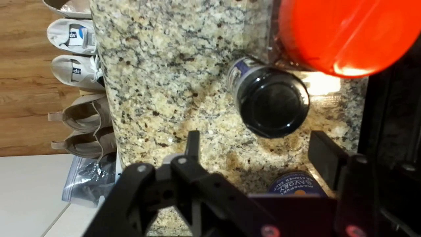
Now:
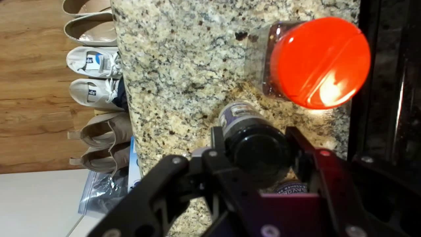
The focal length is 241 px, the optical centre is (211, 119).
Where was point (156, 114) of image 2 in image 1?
[137, 91]
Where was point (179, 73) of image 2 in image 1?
[164, 40]
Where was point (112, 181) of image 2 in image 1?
[99, 167]
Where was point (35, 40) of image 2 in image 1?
[18, 15]
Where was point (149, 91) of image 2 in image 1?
[128, 62]
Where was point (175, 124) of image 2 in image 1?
[160, 104]
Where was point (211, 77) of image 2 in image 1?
[202, 46]
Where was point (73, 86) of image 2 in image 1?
[56, 64]
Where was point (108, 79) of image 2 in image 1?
[93, 56]
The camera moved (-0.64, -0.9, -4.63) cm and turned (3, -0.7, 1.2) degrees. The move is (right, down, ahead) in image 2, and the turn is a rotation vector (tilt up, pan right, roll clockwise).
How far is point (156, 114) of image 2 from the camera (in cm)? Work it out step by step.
In image 1: (137, 91)
Lens distortion: small
With the camera's turn undone = (137, 91) rotated by (-3, 0.7, -1.2) degrees = (140, 105)
Disparity in x = 140 - 156 = -16 px
Pixels from centre = 140 - 211 = -71 px
Depth = (focal length · move right - pixels from centre · move ahead) / disparity = (241 · (-0.64) - (-71) · (-4.63)) / (-16) = (-154.24 - 328.73) / (-16) = -482.97 / (-16) = 30.2 cm
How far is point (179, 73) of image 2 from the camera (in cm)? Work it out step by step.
In image 1: (164, 40)
Lens distortion: small
With the camera's turn undone = (164, 40) rotated by (-3, 0.7, -1.2) degrees = (166, 55)
Disparity in y = 55 - 73 = -18 px
Pixels from centre = 55 - 119 = -64 px
Depth = (focal length · move down - pixels from centre · move ahead) / disparity = (241 · (-0.9) - (-64) · (-4.63)) / (-18) = (-216.9 - 296.32) / (-18) = -513.22 / (-18) = 28.5 cm
